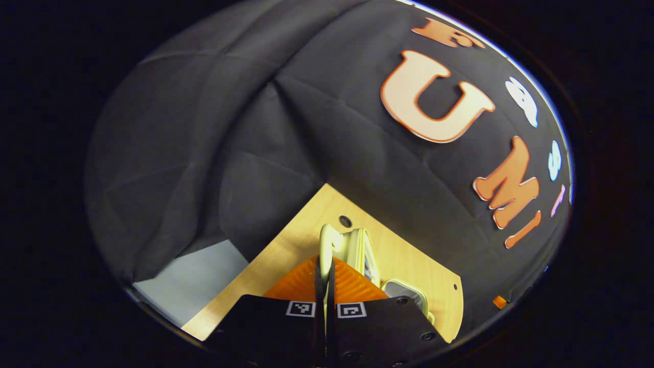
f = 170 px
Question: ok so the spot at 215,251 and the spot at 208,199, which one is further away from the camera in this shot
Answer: spot at 215,251

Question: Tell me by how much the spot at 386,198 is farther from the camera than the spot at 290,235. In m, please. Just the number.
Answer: 0.216

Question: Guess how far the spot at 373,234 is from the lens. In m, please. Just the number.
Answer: 0.633

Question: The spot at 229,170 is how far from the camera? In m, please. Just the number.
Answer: 0.644

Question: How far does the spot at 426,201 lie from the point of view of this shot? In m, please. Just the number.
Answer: 0.564

